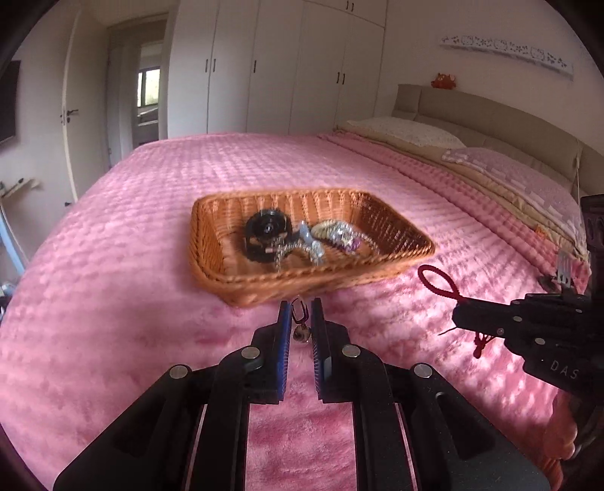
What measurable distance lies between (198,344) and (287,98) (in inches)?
86.86

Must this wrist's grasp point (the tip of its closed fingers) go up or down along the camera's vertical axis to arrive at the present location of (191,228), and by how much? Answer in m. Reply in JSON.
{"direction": "up", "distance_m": 0.058}

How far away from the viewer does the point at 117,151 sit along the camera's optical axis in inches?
101.40

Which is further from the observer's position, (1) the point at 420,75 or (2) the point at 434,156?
(1) the point at 420,75

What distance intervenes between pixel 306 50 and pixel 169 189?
2.066 meters

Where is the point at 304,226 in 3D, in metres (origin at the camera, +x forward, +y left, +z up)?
(0.321, -0.003, 0.032)

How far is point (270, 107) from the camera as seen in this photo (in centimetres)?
181.7

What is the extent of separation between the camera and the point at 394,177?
77.7 cm

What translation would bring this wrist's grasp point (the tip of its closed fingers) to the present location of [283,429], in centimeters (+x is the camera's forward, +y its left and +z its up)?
(0.3, 1.4, -9.8)

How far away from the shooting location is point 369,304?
10.11 inches

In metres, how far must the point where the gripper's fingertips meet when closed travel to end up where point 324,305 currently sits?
0.124

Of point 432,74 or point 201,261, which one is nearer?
point 201,261

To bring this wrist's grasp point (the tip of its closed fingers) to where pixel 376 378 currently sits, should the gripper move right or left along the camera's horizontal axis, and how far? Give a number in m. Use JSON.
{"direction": "right", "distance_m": 0.024}

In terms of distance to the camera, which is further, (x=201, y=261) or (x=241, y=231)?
(x=241, y=231)

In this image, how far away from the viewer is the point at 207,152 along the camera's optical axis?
77.8cm

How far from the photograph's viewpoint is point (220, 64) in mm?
1395

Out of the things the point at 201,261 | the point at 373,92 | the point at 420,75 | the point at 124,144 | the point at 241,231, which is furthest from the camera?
the point at 124,144

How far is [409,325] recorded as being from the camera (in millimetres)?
233

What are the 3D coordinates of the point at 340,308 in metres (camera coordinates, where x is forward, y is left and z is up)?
(0.247, -0.042, -0.064)

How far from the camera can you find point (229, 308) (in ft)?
0.742

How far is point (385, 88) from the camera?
1.927 m

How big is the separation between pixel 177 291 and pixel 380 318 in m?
0.228

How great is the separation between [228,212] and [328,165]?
0.527 m

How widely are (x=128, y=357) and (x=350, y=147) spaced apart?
1248 millimetres

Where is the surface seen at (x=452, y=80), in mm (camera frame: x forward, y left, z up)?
(1167, -1195, 1342)

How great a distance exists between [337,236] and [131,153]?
1087 millimetres

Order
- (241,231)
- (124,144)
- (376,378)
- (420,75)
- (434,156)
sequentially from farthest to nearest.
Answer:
(124,144)
(420,75)
(434,156)
(241,231)
(376,378)
